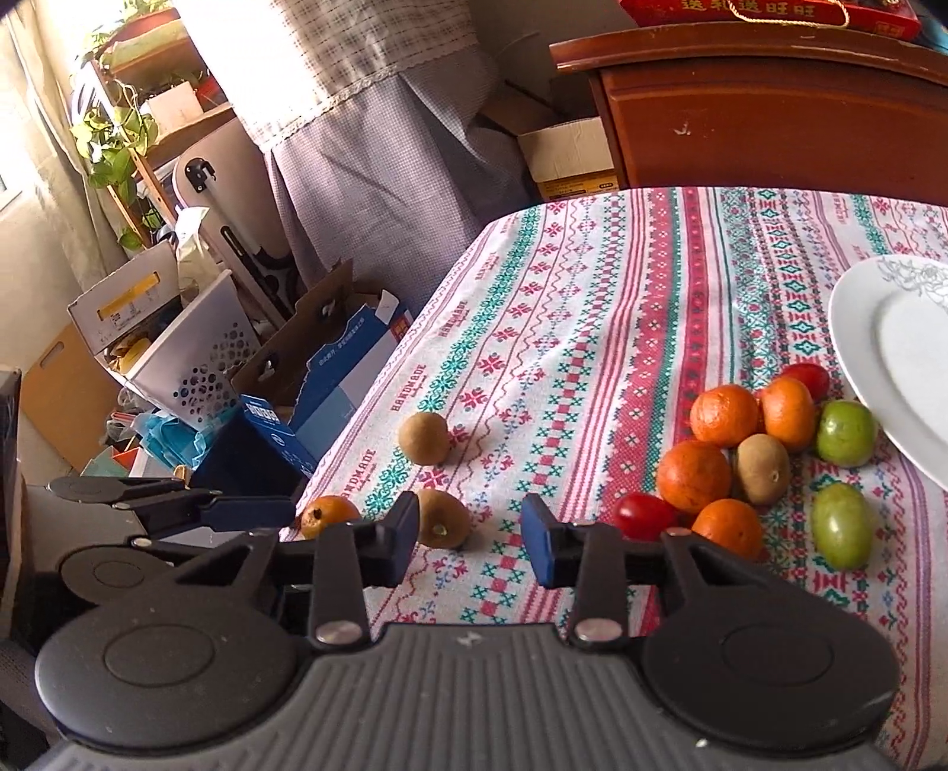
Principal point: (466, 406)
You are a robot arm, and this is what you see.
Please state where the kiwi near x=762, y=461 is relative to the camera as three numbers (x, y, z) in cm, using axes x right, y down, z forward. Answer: 11.5, 2.5, 14.4
